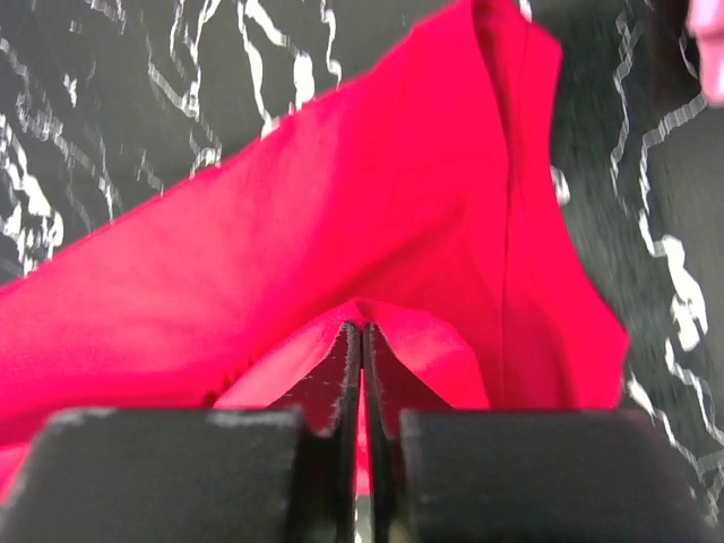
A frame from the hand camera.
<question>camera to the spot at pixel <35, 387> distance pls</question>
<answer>Around 35 cm.</answer>
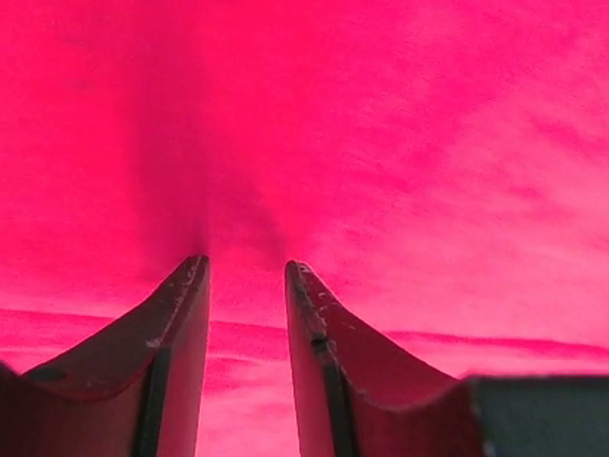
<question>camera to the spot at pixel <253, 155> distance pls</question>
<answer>Around 14 cm.</answer>
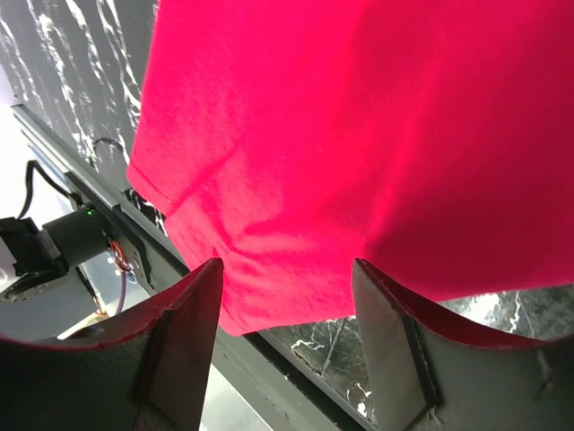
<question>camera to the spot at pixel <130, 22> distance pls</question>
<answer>Around 21 cm.</answer>
